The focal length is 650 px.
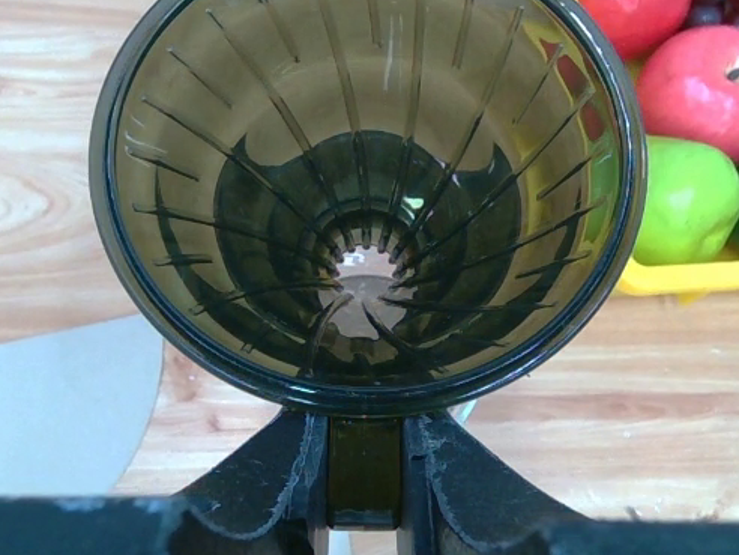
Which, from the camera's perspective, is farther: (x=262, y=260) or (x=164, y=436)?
(x=164, y=436)

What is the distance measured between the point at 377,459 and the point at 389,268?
90 millimetres

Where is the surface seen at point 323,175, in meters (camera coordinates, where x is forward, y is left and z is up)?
(0.179, 0.013, 0.028)

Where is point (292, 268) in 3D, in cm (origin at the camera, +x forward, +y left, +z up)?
(17.4, 2.1, 0.2)

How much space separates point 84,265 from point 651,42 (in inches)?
13.26

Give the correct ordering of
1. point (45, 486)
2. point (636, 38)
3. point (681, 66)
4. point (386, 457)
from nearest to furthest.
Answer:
point (386, 457)
point (45, 486)
point (681, 66)
point (636, 38)

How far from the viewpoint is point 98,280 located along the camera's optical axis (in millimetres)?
346

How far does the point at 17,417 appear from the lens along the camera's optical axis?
12.57 inches

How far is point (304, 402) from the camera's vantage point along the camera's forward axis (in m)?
0.106

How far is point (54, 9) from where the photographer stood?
0.397 m

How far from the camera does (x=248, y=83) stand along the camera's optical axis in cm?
15.3

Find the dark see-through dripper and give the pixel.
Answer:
(370, 161)

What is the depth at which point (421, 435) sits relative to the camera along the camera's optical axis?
101 millimetres

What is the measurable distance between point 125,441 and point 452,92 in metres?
0.248

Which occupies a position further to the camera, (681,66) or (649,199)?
(681,66)

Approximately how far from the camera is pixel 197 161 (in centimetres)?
14.6

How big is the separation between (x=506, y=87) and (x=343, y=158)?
1.91 inches

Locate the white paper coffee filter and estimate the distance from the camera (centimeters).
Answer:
[39,402], 32.3 centimeters

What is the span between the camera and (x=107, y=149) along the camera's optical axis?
0.119 meters
